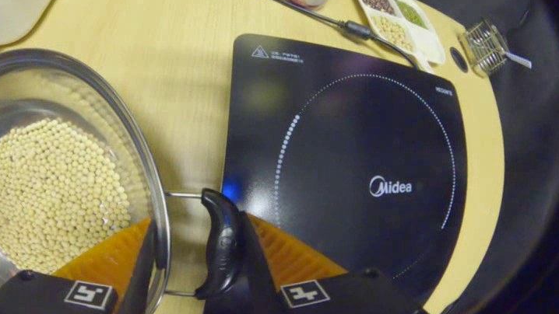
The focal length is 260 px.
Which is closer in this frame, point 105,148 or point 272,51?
point 105,148

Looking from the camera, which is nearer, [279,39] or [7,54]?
[7,54]

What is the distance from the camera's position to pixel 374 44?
0.956 ft

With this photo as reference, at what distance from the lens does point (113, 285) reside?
0.222ft

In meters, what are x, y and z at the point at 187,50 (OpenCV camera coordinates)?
(-0.090, -0.125, 0.225)

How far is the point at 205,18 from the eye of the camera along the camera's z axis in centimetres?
23.9

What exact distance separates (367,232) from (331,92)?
0.13 meters

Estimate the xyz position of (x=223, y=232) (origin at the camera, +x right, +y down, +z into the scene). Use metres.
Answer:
(-0.029, 0.049, 0.137)

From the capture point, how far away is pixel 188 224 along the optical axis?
197 mm

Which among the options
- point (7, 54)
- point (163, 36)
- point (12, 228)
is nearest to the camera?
point (7, 54)

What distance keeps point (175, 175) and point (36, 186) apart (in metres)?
0.13

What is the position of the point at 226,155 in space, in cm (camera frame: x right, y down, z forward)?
(-3.6, -0.1, 17.2)

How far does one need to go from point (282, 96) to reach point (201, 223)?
0.14 meters

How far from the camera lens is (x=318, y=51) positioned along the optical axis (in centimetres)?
20.8

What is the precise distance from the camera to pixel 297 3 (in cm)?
26.6

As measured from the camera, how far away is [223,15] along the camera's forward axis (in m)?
0.25

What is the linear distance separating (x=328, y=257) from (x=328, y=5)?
340 millimetres

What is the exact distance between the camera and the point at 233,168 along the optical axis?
0.17 metres

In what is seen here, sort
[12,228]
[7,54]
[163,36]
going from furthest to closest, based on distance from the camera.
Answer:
[163,36], [12,228], [7,54]

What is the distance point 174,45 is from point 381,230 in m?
0.28

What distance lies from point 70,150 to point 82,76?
0.287 ft

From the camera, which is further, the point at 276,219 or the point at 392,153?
the point at 392,153

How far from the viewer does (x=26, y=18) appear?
143 millimetres
